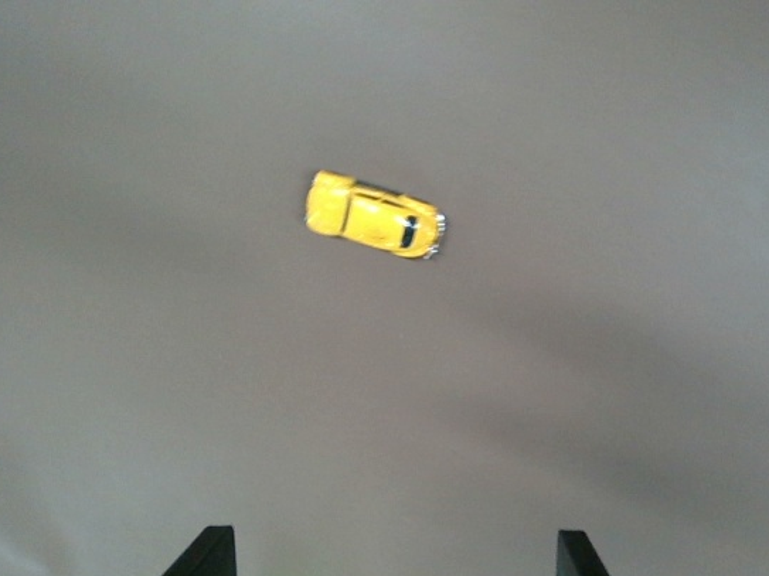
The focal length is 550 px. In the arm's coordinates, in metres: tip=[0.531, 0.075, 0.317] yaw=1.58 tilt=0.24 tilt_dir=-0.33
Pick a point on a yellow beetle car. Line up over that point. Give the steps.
Yellow beetle car: pixel (371, 215)
Going straight down, the gripper lands at: (450, 287)
Offset right in the image: about -0.056 m
Offset up in the image: about 0.064 m
Image right, in the arm's axes = (cos(yaw), sin(yaw)) = (cos(1.58), sin(1.58)) = (-0.009, 1.000)
Image up, in the arm's axes = (-sin(yaw), cos(yaw)) = (-1.000, -0.009)
Move = offset right * image right + offset up * image up = -0.056 * (-0.009, 1.000) + 0.064 * (-1.000, -0.009) = (-0.063, -0.057) m
Target = tip + move = (0.531, 0.075) + (-0.063, -0.057) = (0.468, 0.018) m
Distance to move = sqrt((-0.063)^2 + (-0.057)^2) = 0.085 m
Lined up before the move (within 0.02 m)? 0.085 >= 0.02, so no
